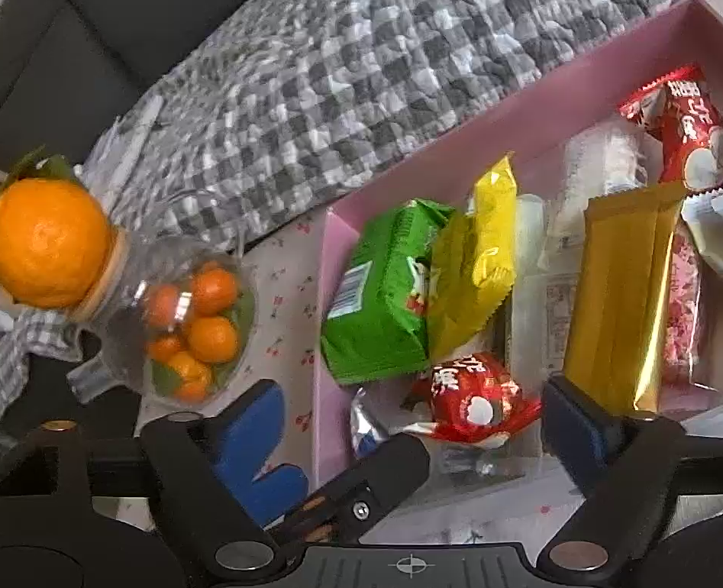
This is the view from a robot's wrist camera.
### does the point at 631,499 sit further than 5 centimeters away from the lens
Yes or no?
Yes.

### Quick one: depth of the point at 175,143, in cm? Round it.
59 centimeters.

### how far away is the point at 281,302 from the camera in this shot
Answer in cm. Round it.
42 centimeters.

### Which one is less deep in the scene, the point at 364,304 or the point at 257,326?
The point at 364,304.

